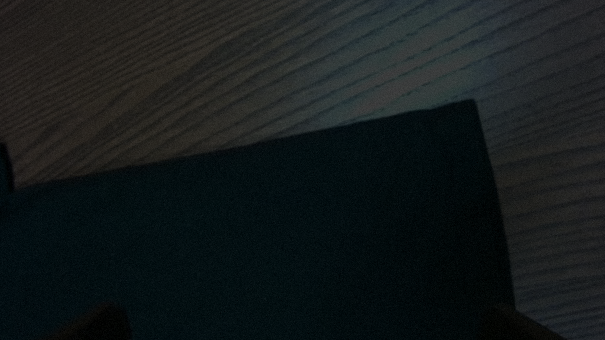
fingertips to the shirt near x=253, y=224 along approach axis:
159 mm
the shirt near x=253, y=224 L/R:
left
